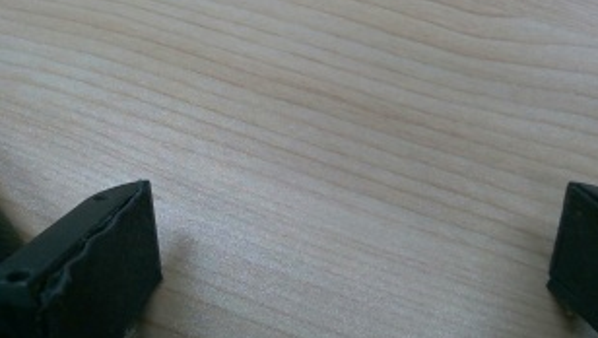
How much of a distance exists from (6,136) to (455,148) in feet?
0.399

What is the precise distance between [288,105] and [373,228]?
0.042 metres

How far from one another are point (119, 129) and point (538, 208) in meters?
0.112

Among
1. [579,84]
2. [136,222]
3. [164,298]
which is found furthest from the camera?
[579,84]

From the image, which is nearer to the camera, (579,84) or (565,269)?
(565,269)

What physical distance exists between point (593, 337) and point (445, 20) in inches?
3.74

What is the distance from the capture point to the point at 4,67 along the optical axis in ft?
0.425

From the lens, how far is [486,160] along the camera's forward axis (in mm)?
108

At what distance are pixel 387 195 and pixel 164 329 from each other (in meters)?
0.060

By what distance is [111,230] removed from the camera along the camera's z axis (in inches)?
2.68

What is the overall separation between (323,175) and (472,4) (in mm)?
78

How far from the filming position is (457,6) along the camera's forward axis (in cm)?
13.3

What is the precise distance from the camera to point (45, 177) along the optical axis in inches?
4.40

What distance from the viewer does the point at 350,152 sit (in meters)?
0.111

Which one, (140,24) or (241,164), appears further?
(140,24)

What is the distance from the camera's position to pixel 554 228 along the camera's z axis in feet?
0.326

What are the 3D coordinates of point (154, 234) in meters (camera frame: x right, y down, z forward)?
(-0.028, 0.013, 0.083)

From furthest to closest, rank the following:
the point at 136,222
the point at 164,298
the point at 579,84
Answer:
the point at 579,84
the point at 164,298
the point at 136,222

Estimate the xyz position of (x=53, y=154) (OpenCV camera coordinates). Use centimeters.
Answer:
(-6.5, -0.4, 11.5)

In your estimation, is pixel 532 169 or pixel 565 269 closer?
pixel 565 269

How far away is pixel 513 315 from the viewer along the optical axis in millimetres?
91

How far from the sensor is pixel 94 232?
2.58 inches

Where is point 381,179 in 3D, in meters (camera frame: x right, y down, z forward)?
(0.021, 0.003, 0.107)
